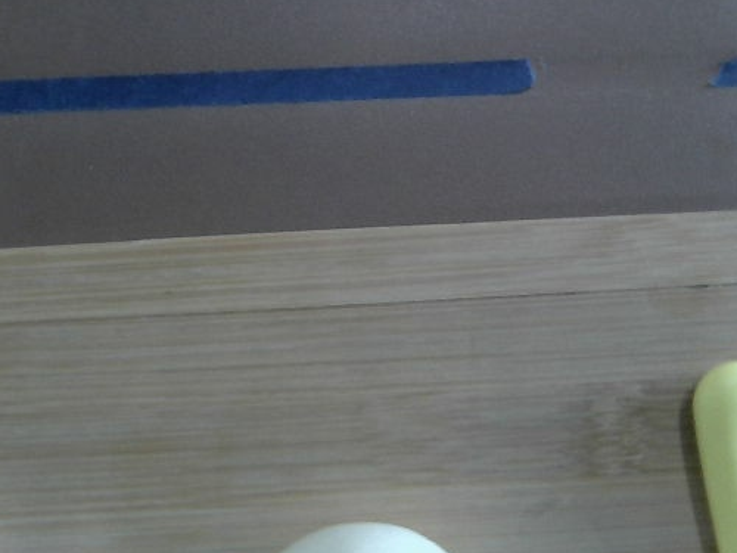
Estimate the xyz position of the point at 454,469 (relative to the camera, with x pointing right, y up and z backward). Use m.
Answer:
(0.021, -0.048, -0.173)

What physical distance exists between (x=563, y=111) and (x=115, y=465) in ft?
0.506

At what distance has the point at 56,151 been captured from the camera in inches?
7.47

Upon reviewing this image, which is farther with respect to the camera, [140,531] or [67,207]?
[67,207]

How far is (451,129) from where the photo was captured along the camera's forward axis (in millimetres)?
194

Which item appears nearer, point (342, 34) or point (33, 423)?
point (33, 423)

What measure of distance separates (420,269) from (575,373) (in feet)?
0.154

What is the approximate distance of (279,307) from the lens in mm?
174

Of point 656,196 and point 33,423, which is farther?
point 656,196

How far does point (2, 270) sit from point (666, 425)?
17.3 centimetres

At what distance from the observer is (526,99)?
0.196m

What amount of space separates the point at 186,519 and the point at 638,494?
112 millimetres

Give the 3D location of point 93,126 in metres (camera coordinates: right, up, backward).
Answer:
(-0.079, 0.043, -0.191)

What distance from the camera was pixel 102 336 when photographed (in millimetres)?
172

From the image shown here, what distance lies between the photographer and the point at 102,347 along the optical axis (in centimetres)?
17.2

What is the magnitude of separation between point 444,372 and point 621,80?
0.100m

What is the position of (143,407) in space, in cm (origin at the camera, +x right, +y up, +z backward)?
(-5.7, -3.3, -17.1)

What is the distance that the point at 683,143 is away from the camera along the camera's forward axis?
0.197 metres

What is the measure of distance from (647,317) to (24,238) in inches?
6.67

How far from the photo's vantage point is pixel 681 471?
174 millimetres

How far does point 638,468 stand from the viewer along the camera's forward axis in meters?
0.174
